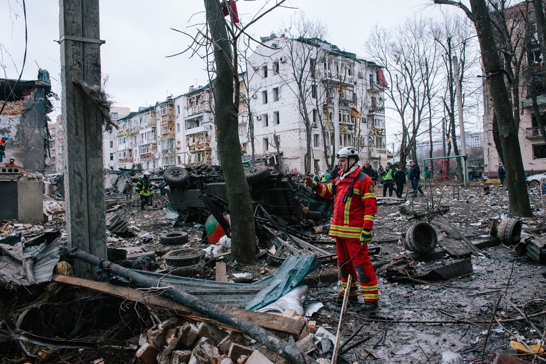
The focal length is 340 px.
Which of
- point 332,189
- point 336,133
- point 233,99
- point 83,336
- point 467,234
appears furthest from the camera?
point 336,133

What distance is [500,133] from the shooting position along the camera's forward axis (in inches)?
337

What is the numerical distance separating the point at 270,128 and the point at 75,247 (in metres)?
36.4

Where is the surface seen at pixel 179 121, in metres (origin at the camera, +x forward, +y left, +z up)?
(51.50, 14.11, 9.14)

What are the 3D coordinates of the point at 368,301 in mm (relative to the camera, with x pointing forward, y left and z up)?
(3863, -1084, -1364)

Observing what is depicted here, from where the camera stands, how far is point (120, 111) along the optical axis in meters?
79.4

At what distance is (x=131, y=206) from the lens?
1819 centimetres

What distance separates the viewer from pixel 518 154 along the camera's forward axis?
27.5 ft

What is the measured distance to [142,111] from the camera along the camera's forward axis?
58031mm

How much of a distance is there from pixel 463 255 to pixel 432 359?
381 centimetres

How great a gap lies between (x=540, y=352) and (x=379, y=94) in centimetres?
4724

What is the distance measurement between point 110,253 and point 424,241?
5.06m

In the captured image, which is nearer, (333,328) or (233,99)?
(333,328)

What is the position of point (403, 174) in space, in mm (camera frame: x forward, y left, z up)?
(15609, -5990, 345)

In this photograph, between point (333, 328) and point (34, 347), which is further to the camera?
point (333, 328)

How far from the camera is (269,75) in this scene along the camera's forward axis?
39375mm

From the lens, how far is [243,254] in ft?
18.7

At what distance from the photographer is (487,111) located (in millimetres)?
29828

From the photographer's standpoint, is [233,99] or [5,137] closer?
[233,99]

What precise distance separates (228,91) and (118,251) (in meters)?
3.02

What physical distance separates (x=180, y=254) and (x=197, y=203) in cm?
546

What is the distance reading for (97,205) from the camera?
3668 millimetres

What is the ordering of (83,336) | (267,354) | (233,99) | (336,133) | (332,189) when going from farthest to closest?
1. (336,133)
2. (233,99)
3. (332,189)
4. (83,336)
5. (267,354)
